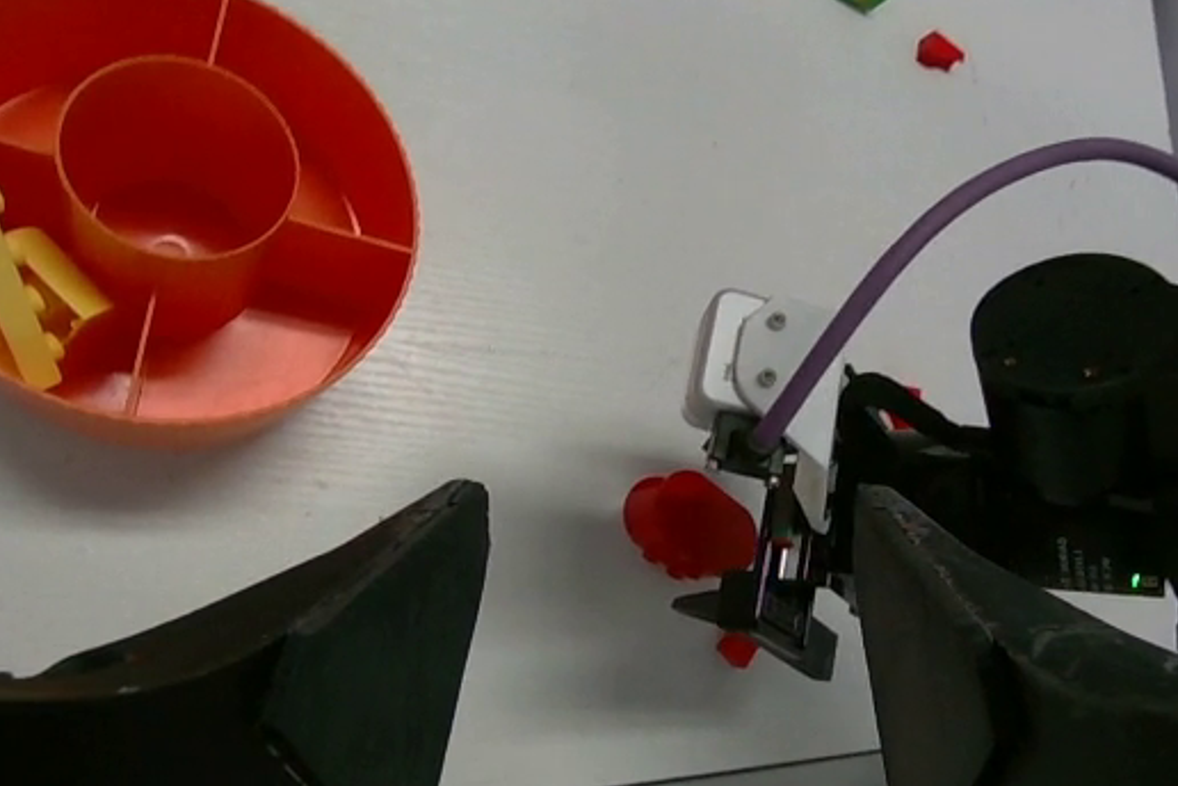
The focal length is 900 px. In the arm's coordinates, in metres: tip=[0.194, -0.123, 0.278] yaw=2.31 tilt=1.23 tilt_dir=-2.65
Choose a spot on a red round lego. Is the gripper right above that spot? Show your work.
Red round lego: pixel (688, 526)
Going straight down, the gripper lands at: (307, 579)
Error right in the image ≈ 0.162 m
Error up in the image ≈ 0.031 m
Image right, in the arm's axes = (cos(yaw), sin(yaw)) = (cos(2.31), sin(2.31)) = (-0.674, 0.739)
Image up, in the arm's axes = (-sin(yaw), cos(yaw)) = (-0.739, -0.674)
Move = error right * image right + error up * image up = 0.162 * (-0.674, 0.739) + 0.031 * (-0.739, -0.674) = (-0.132, 0.099) m
New position = tip + move = (0.194, -0.123) + (-0.132, 0.099) = (0.062, -0.024) m
Distance to move = sqrt((-0.132)^2 + 0.099^2) = 0.165 m
Lined up (within 0.02 m)? 0.165 >= 0.02, so no
